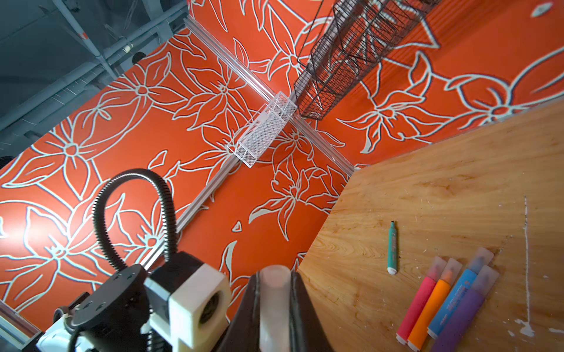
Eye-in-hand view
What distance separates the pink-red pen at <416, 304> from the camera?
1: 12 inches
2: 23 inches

1

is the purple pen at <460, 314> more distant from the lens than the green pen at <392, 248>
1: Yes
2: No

2

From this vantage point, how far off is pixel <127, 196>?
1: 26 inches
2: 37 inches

1

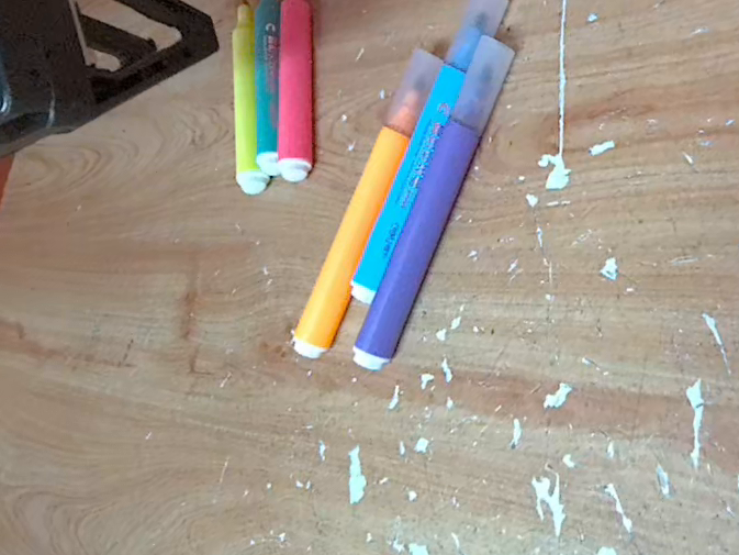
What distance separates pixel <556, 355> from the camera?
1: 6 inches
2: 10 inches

2

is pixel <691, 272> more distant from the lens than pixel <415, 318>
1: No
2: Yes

1

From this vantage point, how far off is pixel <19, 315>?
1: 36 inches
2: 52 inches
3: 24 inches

3

